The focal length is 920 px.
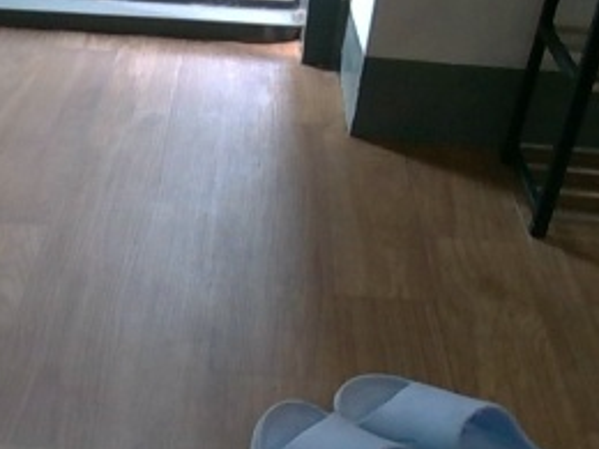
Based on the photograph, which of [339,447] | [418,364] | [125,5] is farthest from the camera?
[125,5]

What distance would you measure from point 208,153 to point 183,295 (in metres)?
0.305

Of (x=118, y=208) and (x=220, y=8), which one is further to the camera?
(x=220, y=8)

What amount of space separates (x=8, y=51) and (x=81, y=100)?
0.722 ft

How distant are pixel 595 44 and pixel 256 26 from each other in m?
0.683

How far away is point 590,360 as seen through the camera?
890mm

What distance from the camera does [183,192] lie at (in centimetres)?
108.1

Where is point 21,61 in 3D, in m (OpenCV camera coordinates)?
(-0.427, -0.253, 1.380)

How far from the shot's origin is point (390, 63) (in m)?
1.195

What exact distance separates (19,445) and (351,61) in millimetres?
770

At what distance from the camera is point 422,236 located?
41.03 inches

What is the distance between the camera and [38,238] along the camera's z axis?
38.46 inches

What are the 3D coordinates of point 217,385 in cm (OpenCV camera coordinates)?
(-7.3, 14.3, 81.0)

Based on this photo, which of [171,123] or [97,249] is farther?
[171,123]

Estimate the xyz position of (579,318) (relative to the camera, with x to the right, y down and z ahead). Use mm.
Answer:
(268, 93, 941)

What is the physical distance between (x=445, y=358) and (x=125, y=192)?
1.389ft

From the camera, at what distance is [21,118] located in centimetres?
121.6

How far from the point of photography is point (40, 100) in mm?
1267

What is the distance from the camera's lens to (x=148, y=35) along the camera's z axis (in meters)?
1.502

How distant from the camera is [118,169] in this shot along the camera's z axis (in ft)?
3.671

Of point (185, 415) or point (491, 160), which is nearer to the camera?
point (185, 415)

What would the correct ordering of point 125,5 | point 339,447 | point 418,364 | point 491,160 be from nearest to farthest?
point 339,447
point 418,364
point 491,160
point 125,5

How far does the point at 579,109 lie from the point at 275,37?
0.644 meters
